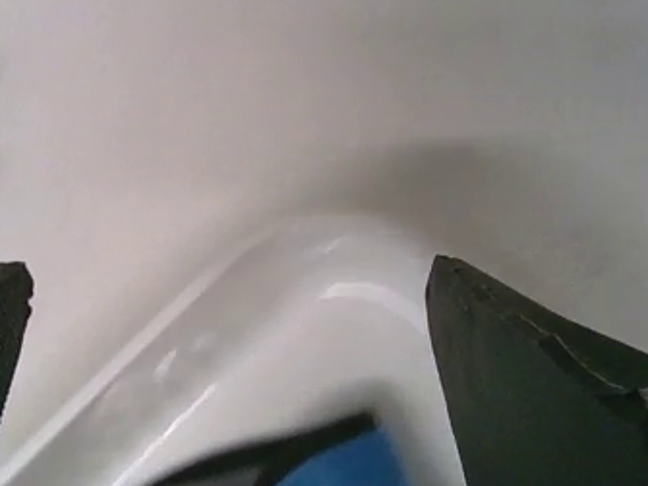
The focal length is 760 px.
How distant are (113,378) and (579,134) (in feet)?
0.68

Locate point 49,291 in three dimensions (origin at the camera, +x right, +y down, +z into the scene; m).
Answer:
(-0.121, 0.022, 0.325)

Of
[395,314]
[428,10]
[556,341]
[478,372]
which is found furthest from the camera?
[428,10]

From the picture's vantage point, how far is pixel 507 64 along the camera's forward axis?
30.9cm

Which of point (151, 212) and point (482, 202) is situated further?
point (151, 212)

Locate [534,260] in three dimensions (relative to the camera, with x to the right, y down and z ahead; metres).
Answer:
(0.077, 0.006, 0.294)

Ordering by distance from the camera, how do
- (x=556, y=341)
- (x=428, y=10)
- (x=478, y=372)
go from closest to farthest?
(x=556, y=341) → (x=478, y=372) → (x=428, y=10)

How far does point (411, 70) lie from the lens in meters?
0.32

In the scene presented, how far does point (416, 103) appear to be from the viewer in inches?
12.31

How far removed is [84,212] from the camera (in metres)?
0.33

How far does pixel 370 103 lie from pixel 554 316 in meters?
0.21

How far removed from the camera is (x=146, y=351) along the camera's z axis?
31.2 centimetres

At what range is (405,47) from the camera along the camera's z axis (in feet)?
1.04

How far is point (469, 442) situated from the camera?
0.13 metres

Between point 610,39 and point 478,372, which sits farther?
point 610,39

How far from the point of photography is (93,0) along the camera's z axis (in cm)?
34.9

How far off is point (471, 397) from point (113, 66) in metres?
0.26

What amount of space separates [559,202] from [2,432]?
0.810 feet

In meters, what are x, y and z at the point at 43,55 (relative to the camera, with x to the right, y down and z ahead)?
(-0.135, -0.090, 0.348)

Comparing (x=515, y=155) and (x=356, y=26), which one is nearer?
(x=515, y=155)

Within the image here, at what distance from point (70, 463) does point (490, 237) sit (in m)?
0.19

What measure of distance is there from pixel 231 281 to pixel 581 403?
229mm

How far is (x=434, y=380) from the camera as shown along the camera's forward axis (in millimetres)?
292
